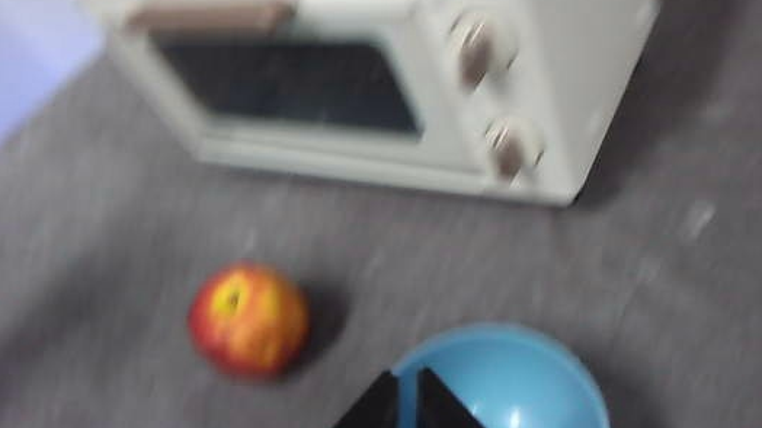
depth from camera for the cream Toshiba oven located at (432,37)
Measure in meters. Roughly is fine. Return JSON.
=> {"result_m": 0.36}
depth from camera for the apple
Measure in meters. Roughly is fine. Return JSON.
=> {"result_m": 0.41}
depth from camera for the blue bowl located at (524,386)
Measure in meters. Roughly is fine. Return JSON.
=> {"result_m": 0.35}
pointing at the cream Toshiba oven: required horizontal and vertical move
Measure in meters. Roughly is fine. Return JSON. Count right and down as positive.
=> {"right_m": 0.02, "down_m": -0.04}
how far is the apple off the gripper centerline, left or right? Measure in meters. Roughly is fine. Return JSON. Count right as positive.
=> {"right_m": -0.10}
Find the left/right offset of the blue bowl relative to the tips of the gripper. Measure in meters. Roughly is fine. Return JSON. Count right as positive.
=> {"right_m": 0.06}
